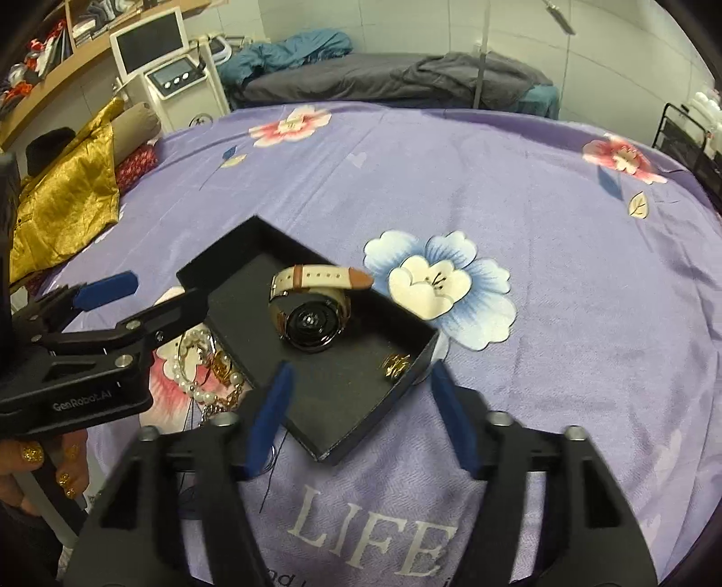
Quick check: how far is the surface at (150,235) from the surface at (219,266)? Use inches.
7.9 in
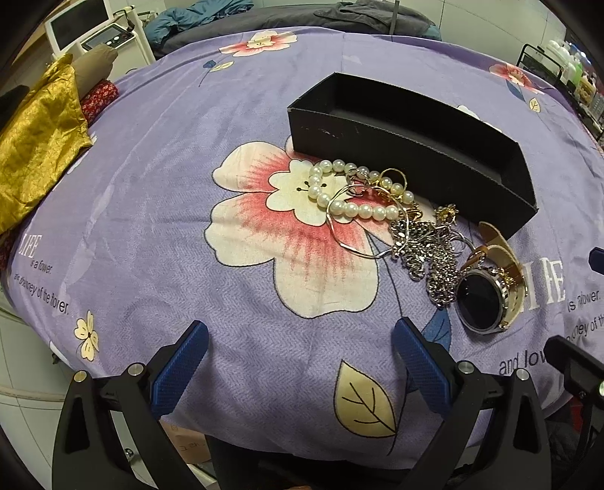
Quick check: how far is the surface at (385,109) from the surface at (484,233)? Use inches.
5.8 in
